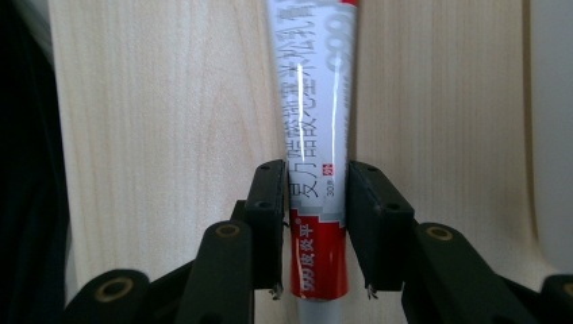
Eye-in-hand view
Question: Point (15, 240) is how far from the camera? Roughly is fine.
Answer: Its depth is about 19 cm.

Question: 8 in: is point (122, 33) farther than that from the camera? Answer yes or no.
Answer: no

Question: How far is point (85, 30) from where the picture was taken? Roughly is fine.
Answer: I'd say 12 cm.

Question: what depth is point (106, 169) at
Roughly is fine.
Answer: It's roughly 12 cm from the lens.

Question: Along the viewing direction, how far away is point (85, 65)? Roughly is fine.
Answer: Around 12 cm.

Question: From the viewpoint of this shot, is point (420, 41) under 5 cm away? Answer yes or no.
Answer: no

